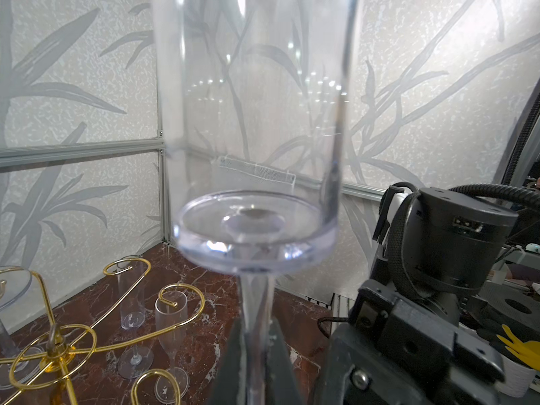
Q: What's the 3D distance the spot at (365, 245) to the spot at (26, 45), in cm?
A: 97.2 centimeters
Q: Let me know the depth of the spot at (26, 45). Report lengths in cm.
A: 45.4 centimeters
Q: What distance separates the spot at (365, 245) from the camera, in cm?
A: 73.9 centimeters
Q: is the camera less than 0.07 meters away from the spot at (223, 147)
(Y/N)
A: N
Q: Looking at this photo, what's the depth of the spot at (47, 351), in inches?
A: 7.3 inches
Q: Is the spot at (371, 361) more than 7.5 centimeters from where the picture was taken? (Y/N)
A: Y
